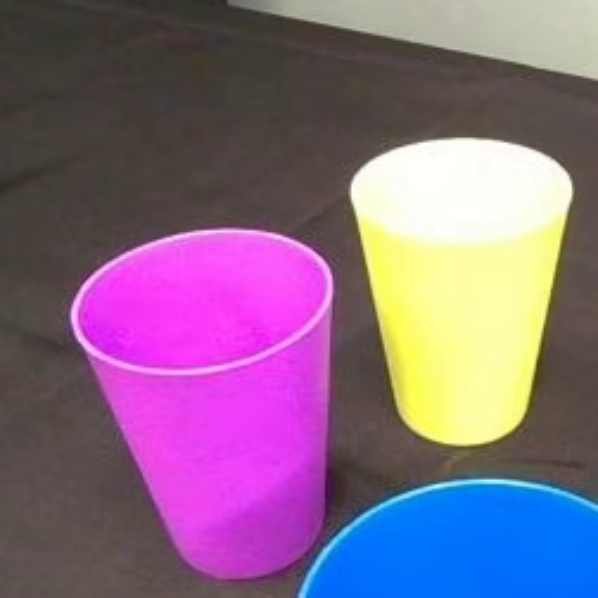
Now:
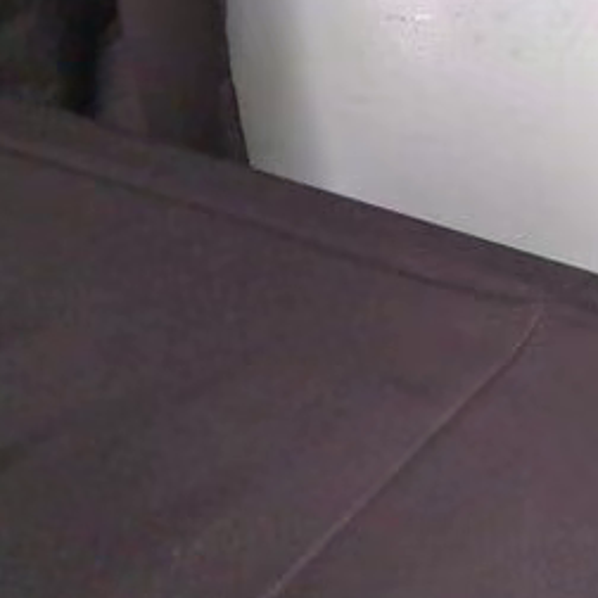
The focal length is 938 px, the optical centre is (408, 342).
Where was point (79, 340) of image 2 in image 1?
[98, 104]
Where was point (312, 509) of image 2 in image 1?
[309, 191]
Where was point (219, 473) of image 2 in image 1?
[230, 174]
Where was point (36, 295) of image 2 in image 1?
[55, 79]
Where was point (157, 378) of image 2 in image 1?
[171, 124]
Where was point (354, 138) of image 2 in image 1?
hidden
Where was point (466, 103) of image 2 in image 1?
out of view
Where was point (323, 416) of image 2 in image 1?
[315, 144]
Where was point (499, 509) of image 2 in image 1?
hidden
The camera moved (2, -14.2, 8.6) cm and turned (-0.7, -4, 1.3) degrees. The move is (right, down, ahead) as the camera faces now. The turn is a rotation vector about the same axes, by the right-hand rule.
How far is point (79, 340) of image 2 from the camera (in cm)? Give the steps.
Same point in image 1: (98, 104)
Lens distortion: small
With the camera's turn undone = (98, 104) rotated by (0.7, 4, -1.3) degrees = (163, 103)
Shift in y = 103 - 340 = -237 px
Pixels from centre = 103 - 342 = -239 px
Depth = (focal length × move down - pixels from centre × move ahead) / shift = (938 × (-14.2) - (-239) × 8.6) / (-237) = (-13319.6 - (-2055.4)) / (-237) = -11264.2 / (-237) = 47.5 cm
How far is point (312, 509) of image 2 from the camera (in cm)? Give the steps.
Same point in image 1: (309, 191)
Lens distortion: small
With the camera's turn undone = (309, 191) rotated by (0.7, 4, -1.3) degrees = (371, 182)
Shift in y = 182 - 509 = -327 px
Pixels from centre = 182 - 342 = -160 px
Depth = (focal length × move down - pixels from centre × move ahead) / shift = (938 × (-14.2) - (-160) × 8.6) / (-327) = (-13319.6 - (-1376)) / (-327) = -11943.6 / (-327) = 36.5 cm
